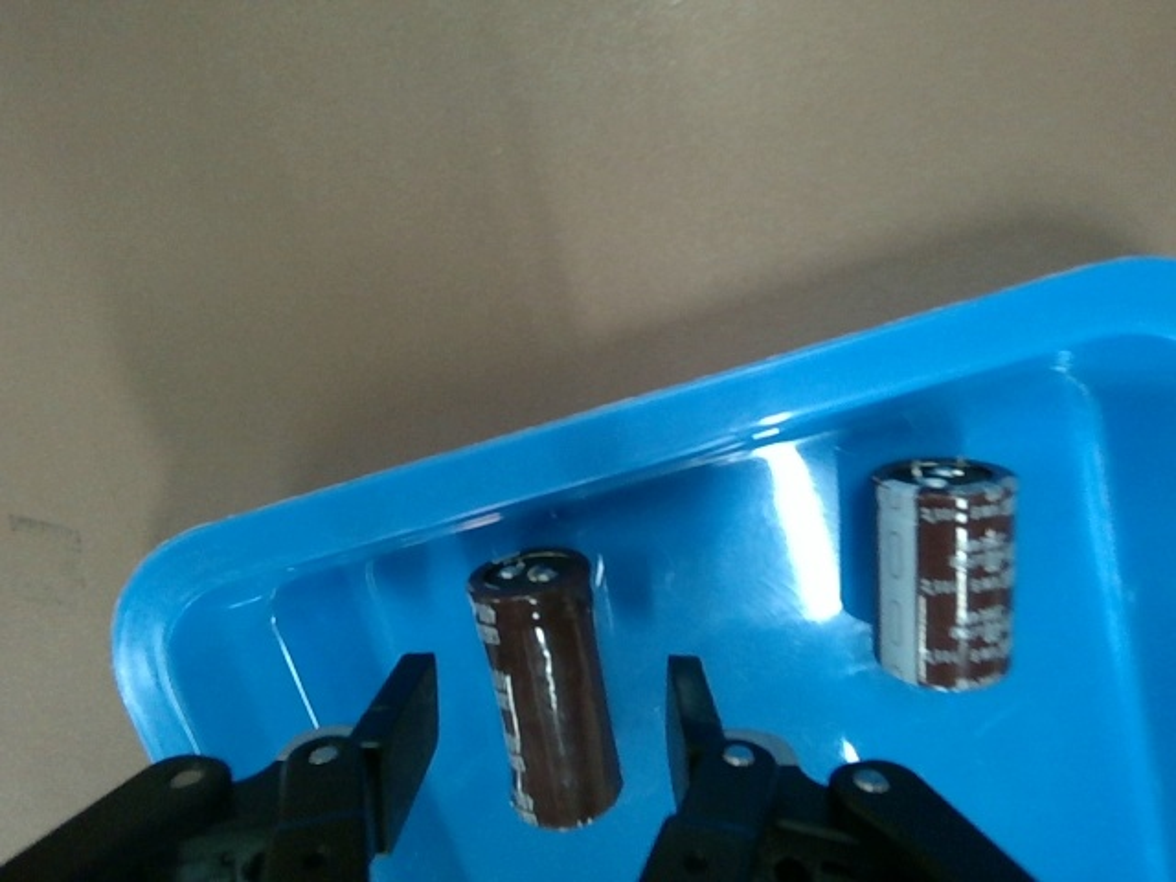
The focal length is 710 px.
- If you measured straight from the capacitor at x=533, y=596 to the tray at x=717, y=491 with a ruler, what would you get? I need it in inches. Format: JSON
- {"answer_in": 2.2}
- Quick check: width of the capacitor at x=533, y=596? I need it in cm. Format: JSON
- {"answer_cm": 2.4}
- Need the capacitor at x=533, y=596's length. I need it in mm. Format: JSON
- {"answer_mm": 64}
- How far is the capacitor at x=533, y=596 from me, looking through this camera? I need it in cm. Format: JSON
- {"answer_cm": 15.0}
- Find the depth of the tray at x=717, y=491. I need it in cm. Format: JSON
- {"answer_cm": 17.8}
